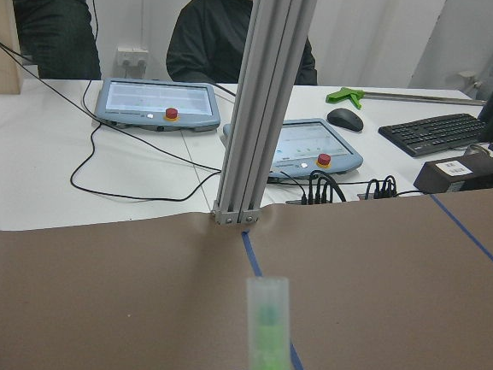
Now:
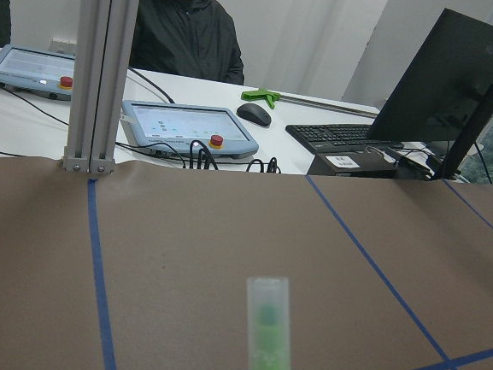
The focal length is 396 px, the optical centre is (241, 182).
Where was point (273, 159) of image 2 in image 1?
[390, 177]
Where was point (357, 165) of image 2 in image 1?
[469, 170]
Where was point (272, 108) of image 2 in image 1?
[359, 108]
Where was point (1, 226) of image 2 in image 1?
[187, 294]
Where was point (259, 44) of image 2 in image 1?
[317, 27]
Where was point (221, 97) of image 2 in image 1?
[308, 104]
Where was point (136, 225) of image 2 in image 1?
[297, 277]
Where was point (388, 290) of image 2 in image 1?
out of view
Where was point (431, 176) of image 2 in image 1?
out of view
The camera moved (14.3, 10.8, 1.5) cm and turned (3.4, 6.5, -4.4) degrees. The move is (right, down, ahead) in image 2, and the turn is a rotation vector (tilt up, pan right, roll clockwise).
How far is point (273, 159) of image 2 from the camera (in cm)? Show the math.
In image 1: (390, 177)
Lens distortion: small
Corrected for the turn = (390, 177) rotated by (-3.4, -6.5, 4.4) degrees = (340, 210)
Parallax in x = 340 − 273 = 67 px
Pixels from centre = 340 − 241 = 99 px
Depth = (focal length × move right − pixels from centre × move ahead) / parallax = (396 × 14.3 − 99 × 1.5) / 67 = (5662.8 − 148.5) / 67 = 5514.3 / 67 = 82.3 cm
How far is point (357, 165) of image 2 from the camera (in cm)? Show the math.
In image 1: (469, 170)
Lens distortion: small
Corrected for the turn = (469, 170) rotated by (-3.4, -6.5, 4.4) degrees = (412, 208)
Parallax in x = 412 − 357 = 55 px
Pixels from centre = 412 − 241 = 171 px
Depth = (focal length × move right − pixels from centre × move ahead) / parallax = (396 × 14.3 − 171 × 1.5) / 55 = (5662.8 − 256.5) / 55 = 5406.3 / 55 = 98.3 cm
